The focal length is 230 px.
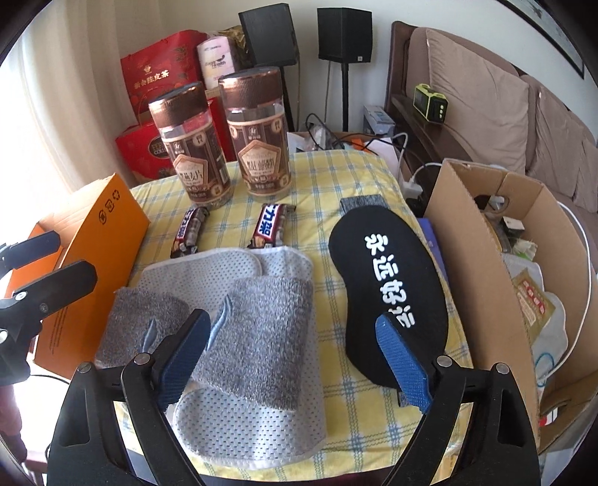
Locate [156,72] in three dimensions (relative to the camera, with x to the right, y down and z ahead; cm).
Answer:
(-38.0, -49.0, 41.2)

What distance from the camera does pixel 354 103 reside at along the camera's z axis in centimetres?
85.6

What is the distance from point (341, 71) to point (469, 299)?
34.20 inches

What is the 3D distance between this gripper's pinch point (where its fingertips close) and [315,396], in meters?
0.068

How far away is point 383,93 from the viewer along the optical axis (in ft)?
2.605

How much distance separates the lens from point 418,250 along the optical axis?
7.59 inches

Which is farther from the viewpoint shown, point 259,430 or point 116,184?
point 116,184

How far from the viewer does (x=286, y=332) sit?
13.1 centimetres

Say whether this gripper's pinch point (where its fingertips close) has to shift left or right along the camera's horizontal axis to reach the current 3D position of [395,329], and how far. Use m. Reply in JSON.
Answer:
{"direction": "right", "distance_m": 0.044}

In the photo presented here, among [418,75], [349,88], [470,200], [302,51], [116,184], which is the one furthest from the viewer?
[349,88]

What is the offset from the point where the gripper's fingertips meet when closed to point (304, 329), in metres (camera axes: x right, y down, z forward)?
(0.006, 0.014, 0.006)

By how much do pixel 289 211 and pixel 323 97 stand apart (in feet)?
2.659

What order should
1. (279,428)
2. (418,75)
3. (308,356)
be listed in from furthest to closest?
(418,75) → (308,356) → (279,428)

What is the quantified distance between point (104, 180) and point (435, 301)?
1.332ft

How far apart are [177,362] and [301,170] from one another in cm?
30.8

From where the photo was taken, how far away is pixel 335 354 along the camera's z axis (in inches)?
6.68

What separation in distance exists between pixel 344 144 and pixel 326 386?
2.070 feet

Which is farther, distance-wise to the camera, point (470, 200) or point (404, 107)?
point (404, 107)

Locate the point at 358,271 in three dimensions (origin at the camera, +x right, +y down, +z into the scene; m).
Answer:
(0.059, 0.021, 0.204)

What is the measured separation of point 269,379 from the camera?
0.118 meters

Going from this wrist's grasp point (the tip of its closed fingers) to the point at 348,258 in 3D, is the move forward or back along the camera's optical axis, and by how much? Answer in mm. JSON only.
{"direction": "forward", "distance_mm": 86}

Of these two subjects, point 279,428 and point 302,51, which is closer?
point 279,428

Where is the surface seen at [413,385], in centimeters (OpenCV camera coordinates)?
(4.3, 4.9, 6.4)

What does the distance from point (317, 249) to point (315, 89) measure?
0.855 m

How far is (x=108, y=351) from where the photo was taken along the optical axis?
12.7 cm

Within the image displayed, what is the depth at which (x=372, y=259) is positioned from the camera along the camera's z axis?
20.5 centimetres

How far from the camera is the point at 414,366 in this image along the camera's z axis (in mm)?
66
